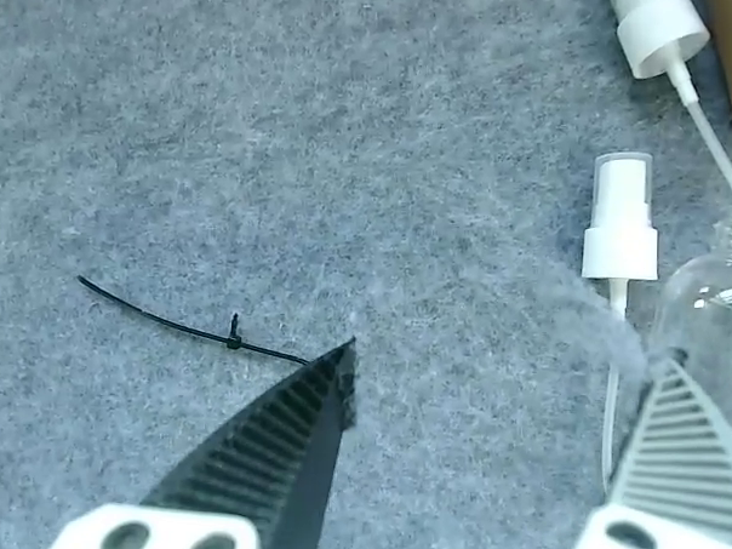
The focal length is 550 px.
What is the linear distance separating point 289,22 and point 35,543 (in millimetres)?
248

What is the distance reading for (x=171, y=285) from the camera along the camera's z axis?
227 mm

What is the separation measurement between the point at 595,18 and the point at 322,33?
0.099 metres

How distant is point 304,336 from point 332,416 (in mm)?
96

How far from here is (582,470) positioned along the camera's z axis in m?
0.192

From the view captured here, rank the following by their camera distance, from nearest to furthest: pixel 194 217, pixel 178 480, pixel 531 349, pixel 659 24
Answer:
pixel 178 480
pixel 659 24
pixel 531 349
pixel 194 217

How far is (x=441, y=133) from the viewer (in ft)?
0.664

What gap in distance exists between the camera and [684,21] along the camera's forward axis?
0.165 meters

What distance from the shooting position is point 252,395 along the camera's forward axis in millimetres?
219

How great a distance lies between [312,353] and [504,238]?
0.085 m

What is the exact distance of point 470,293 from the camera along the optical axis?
200 millimetres

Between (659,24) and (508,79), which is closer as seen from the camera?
(659,24)

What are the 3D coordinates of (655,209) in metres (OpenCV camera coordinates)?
(0.099, -0.022, 0.187)

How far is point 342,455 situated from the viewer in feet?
0.692

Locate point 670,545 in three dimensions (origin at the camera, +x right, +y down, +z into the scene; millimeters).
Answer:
(37, 33, 67)

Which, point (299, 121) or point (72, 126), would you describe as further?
point (72, 126)

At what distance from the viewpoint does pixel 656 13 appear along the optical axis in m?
0.168
